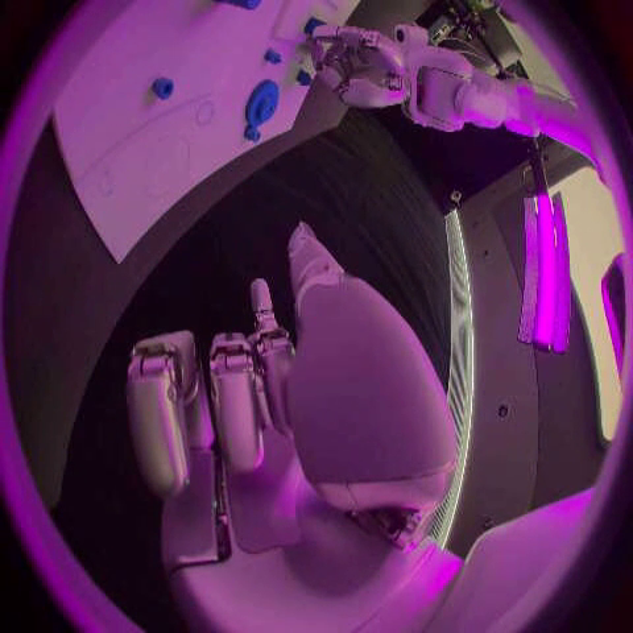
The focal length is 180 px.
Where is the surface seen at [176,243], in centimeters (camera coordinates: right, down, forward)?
(-23.1, -10.0, 24.1)

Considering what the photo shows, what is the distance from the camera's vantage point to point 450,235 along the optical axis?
1.948 meters

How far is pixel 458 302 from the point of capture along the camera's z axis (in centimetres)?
145.4

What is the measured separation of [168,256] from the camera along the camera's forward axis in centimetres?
23.2

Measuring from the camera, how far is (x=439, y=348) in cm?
119.1

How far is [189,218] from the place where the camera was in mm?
238

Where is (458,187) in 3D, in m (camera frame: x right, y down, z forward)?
(2.232, -1.566, 1.889)

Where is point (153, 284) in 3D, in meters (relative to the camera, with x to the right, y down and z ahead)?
(-0.254, -0.041, 0.217)

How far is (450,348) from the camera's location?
1309 mm

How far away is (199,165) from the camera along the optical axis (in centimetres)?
17.5

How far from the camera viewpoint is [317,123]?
0.434 metres

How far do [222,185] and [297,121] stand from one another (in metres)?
0.236

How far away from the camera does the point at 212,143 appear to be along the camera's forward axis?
6.62 inches

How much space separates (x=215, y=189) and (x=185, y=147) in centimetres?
13.1

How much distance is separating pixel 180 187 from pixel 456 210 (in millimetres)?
3305
